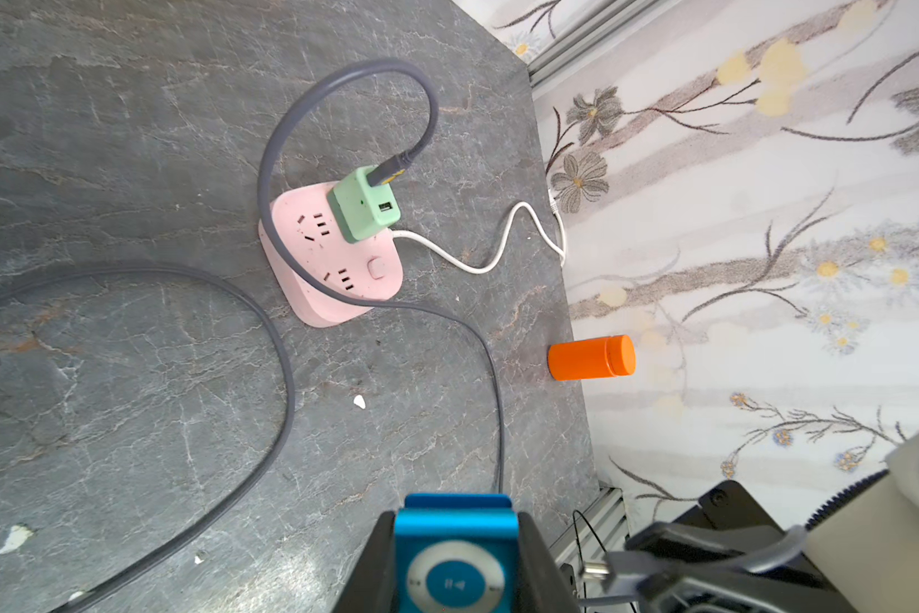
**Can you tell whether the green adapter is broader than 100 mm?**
No

